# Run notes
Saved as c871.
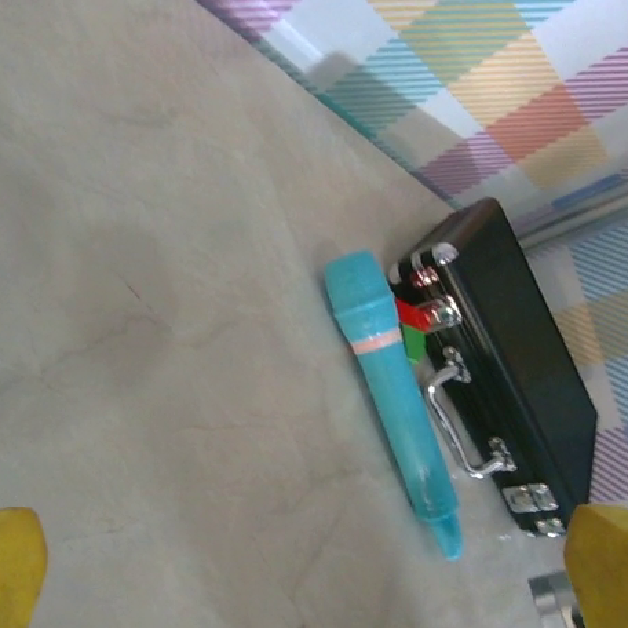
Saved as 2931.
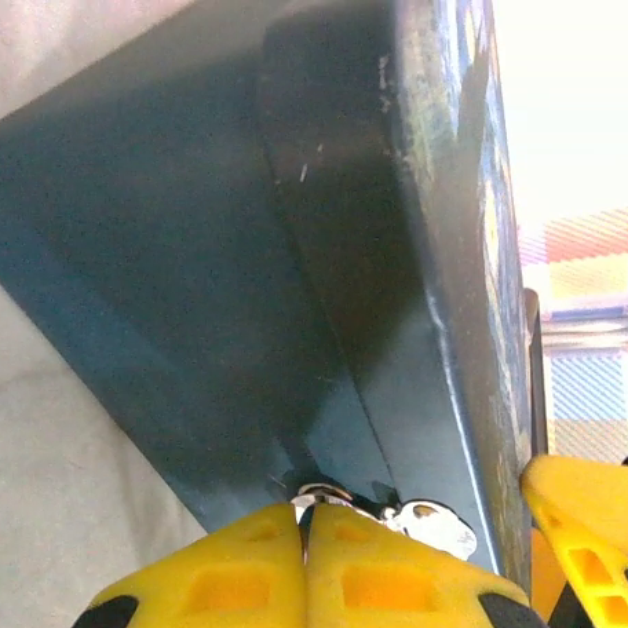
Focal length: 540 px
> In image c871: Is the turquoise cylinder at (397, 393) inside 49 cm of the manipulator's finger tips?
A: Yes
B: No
A
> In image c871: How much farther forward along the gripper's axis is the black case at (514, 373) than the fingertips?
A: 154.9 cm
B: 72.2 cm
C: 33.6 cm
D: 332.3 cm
C
